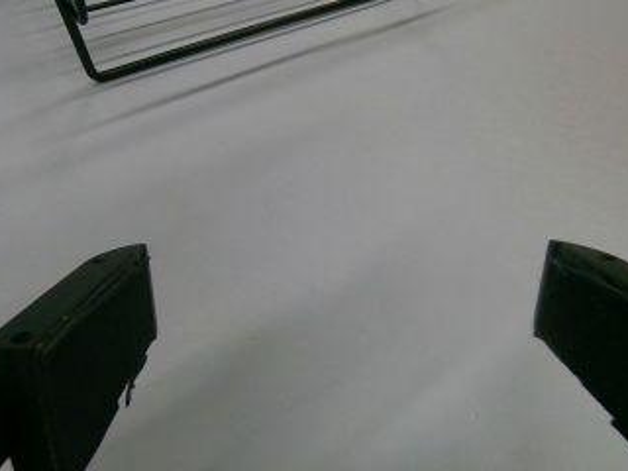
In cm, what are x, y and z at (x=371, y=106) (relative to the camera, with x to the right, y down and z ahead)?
(2.8, -6.2, 20.6)

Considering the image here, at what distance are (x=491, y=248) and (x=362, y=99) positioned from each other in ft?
0.308

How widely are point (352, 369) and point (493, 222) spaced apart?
8.7 centimetres

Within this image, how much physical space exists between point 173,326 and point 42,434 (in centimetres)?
8.0

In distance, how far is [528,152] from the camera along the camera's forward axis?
0.201 m

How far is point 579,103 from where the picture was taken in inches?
8.86

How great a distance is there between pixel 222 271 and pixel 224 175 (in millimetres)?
45

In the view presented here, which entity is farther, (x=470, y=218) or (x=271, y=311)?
(x=470, y=218)

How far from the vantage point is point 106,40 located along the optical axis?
21.2 centimetres

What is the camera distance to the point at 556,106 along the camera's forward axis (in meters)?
0.221

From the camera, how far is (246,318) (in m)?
0.142

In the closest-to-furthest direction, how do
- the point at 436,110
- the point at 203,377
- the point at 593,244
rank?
the point at 203,377, the point at 593,244, the point at 436,110

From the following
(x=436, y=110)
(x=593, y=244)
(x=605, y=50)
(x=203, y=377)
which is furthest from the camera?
(x=605, y=50)

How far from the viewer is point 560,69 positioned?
9.46 inches

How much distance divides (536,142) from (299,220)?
0.409ft

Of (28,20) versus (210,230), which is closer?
(210,230)

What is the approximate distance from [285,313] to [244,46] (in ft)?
0.492

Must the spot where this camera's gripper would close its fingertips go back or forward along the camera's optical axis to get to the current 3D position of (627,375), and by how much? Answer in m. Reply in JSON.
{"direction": "back", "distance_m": 0.040}

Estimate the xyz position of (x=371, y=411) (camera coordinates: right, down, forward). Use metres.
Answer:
(0.018, 0.054, 0.130)

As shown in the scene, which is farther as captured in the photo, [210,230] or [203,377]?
[210,230]

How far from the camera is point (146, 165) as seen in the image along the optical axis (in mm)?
172

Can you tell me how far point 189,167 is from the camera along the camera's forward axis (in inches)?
6.84

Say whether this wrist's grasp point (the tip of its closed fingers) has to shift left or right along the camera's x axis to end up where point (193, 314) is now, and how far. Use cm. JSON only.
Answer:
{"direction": "left", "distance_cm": 4.6}

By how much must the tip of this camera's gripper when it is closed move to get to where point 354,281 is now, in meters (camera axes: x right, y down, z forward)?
(0.008, 0.009, 0.040)

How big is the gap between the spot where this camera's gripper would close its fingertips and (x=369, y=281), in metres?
0.044

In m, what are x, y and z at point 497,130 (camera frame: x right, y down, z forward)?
(0.088, -0.050, 0.206)

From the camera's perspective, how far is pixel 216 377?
0.130 meters
